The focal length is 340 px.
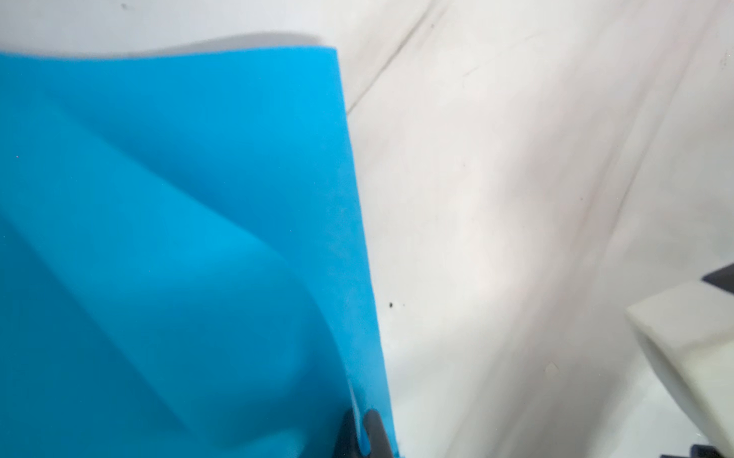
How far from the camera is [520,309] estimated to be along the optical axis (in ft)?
0.421

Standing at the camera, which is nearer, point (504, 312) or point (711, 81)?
point (504, 312)

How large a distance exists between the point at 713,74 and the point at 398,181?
0.746 ft

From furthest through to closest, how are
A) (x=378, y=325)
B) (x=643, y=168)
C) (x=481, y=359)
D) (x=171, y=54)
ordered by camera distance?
(x=643, y=168) → (x=481, y=359) → (x=378, y=325) → (x=171, y=54)

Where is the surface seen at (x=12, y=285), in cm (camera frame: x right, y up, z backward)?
(-6.0, -0.9, -5.6)

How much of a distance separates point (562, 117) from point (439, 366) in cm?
9.9

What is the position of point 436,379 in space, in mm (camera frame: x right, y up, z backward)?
(23, -47, -110)

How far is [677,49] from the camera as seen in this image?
0.575 feet

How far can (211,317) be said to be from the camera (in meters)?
0.072

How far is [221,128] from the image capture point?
6.9cm

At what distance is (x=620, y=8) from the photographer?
146 millimetres

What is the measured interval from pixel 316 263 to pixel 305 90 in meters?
0.038

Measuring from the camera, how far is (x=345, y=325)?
0.294 ft

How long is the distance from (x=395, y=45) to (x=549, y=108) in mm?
69

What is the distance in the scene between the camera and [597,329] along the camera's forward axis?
0.524 feet

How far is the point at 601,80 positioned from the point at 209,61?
0.494 ft

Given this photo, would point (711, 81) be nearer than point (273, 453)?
No

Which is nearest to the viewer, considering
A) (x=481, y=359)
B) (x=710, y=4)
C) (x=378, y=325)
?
(x=378, y=325)

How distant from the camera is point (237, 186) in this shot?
0.072 meters

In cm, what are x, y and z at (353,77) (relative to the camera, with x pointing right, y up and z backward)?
(-0.3, 3.6, -8.7)

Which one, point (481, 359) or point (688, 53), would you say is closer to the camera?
point (481, 359)

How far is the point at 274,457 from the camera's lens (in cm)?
8.2

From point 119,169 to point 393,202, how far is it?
0.063 m
